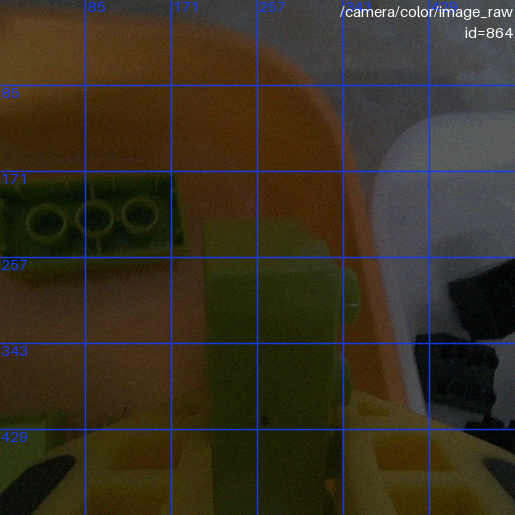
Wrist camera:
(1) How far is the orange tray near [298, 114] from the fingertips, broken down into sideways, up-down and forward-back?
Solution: I'd say 0.7 cm to the right, 5.0 cm up and 8.9 cm forward.
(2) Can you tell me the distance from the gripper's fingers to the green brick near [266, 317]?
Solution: It measures 4.1 cm.
